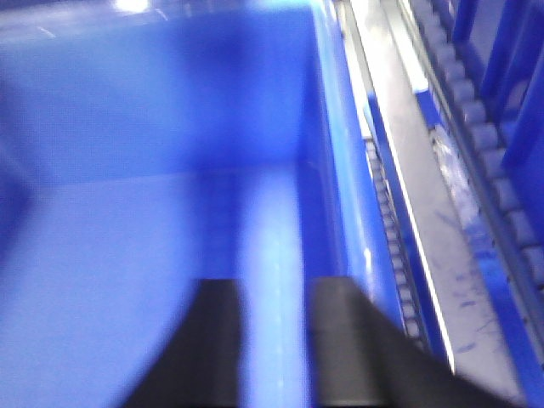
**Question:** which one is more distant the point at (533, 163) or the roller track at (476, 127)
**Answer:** roller track at (476, 127)

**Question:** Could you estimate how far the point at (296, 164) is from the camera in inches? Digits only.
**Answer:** 17.1

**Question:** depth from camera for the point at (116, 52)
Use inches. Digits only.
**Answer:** 13.3

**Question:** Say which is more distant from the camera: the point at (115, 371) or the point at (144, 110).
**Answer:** point at (144, 110)

